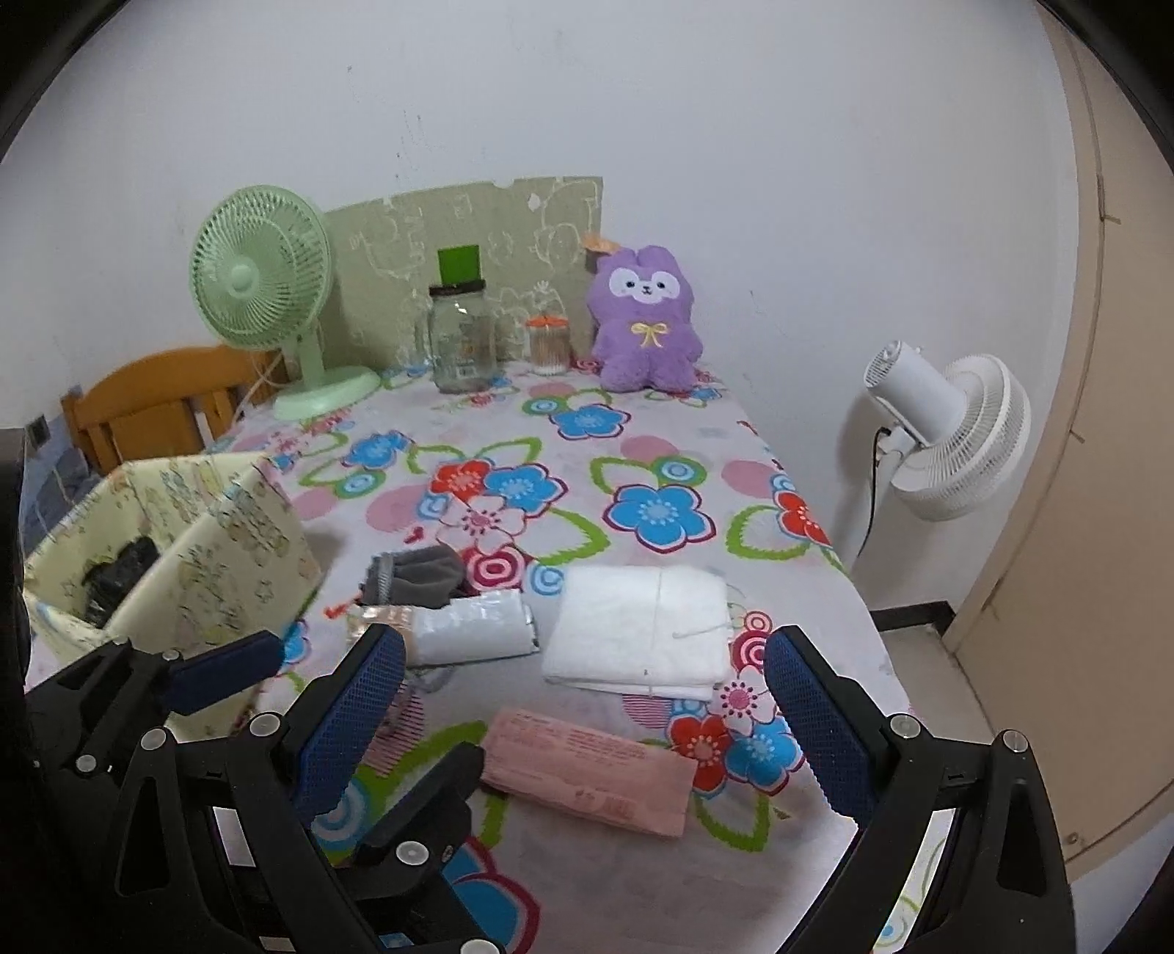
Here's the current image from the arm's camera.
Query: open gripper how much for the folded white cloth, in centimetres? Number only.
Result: 8.8
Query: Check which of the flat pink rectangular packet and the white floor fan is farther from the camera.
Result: white floor fan
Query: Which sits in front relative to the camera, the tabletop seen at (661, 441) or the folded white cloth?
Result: folded white cloth
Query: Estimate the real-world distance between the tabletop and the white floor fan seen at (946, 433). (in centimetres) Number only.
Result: 46.2
